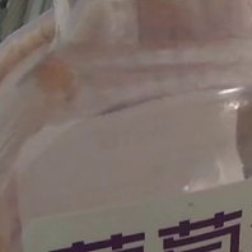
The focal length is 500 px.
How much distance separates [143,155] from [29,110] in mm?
20

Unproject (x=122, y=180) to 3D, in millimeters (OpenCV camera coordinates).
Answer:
(0, 8, 74)

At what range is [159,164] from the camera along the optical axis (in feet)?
0.244

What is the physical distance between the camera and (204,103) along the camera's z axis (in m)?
0.074

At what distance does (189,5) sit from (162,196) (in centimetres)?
2.9

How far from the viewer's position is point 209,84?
0.074 m

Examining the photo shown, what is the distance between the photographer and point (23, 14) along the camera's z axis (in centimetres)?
41.2

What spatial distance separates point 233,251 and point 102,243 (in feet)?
0.068

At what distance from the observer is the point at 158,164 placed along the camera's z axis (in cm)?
7.4

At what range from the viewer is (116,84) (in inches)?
2.97

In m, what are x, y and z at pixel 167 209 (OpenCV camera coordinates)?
(0.006, 0.012, 0.075)

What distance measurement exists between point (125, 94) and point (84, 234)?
21 mm

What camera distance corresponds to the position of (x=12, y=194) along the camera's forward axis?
7.6cm

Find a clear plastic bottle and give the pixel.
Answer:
(161, 107)

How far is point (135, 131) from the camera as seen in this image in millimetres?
74
